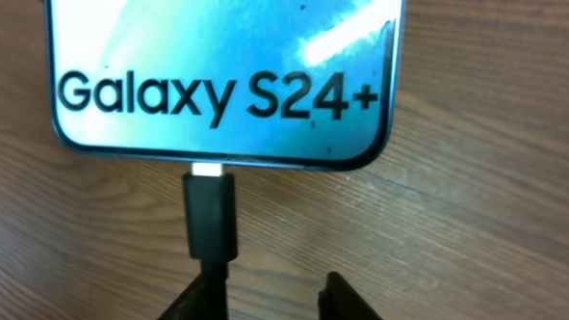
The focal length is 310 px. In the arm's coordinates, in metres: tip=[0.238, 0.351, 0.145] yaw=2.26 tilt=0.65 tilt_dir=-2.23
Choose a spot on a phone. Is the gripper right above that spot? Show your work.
Phone: at (241, 82)
Spot straight below the gripper: (310, 255)
Gap right in the picture ≈ 0.000 m
Gap up in the picture ≈ 0.044 m
Picture right, in the arm's axes = (cos(yaw), sin(yaw)) = (cos(2.26), sin(2.26)) = (-0.636, 0.772)
Picture up, in the arm's axes = (-sin(yaw), cos(yaw)) = (-0.772, -0.636)
Move = gap right × picture right + gap up × picture up = 0.000 × (-0.636, 0.772) + 0.044 × (-0.772, -0.636) = (-0.034, -0.028) m
Target = tip + move = (0.238, 0.351) + (-0.034, -0.028) = (0.204, 0.323) m
Distance to move = √((-0.034)² + (-0.028)²) = 0.044 m
Lined up (within 0.02 m)? 0.044 ≥ 0.02, so no
